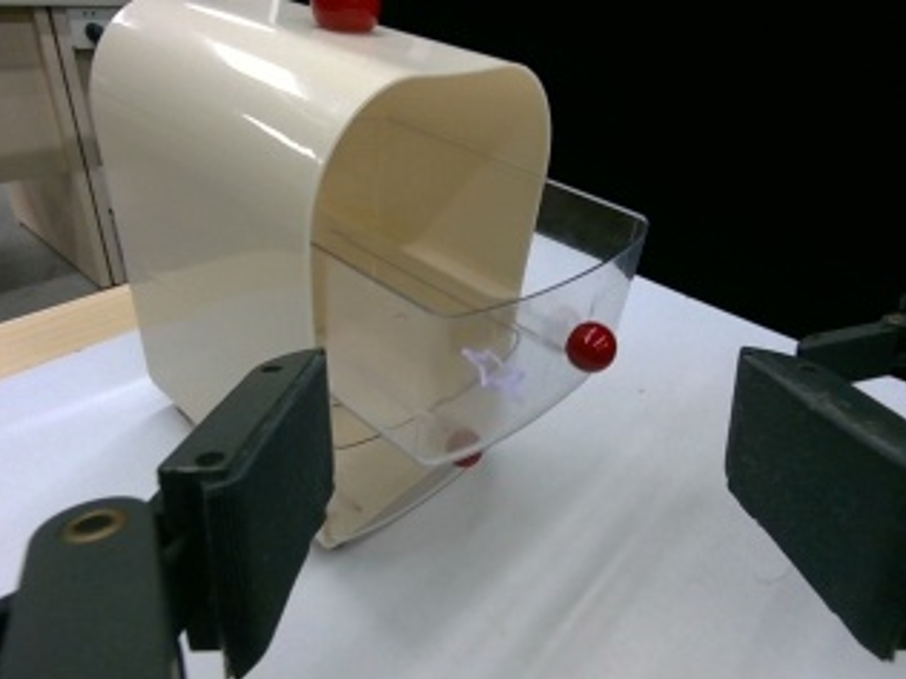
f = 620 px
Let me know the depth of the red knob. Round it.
21 cm
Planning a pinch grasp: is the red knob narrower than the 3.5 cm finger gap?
yes
